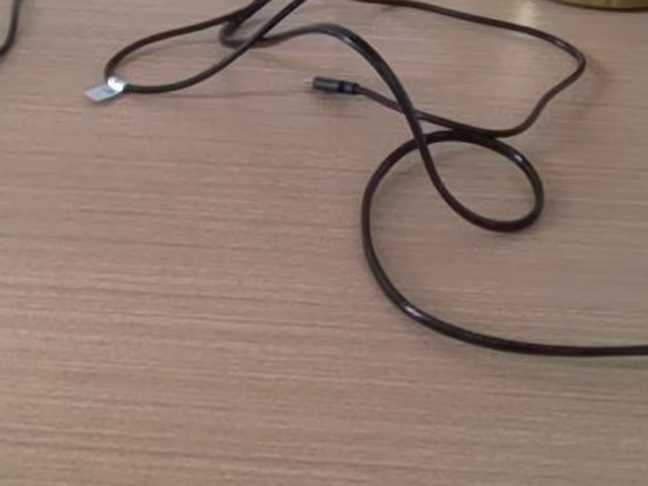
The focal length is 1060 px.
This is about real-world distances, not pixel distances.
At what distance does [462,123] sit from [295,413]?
17.7 cm

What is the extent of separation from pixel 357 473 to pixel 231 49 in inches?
9.74

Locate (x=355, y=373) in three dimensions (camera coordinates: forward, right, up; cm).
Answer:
(34.4, 1.0, -4.2)

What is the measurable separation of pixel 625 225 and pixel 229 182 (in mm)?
154

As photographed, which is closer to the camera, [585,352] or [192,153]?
[585,352]

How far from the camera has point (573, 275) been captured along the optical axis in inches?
15.24

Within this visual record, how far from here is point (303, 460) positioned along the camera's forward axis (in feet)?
1.035

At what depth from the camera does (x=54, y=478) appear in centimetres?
30.5

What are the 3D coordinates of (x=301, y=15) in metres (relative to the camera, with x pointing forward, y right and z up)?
(0.522, -0.011, 0.114)

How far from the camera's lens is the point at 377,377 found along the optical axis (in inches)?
13.51

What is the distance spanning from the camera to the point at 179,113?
454 mm

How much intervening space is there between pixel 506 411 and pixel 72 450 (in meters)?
0.135

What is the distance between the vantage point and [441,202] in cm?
41.5

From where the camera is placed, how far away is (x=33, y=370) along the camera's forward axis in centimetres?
33.7

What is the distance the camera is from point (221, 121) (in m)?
0.448

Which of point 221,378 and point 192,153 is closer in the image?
point 221,378

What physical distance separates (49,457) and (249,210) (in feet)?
0.433

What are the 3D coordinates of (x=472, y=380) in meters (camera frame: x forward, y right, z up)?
(0.345, 0.048, -0.044)

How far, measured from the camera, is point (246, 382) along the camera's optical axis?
1.110ft

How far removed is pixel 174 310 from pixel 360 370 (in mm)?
68
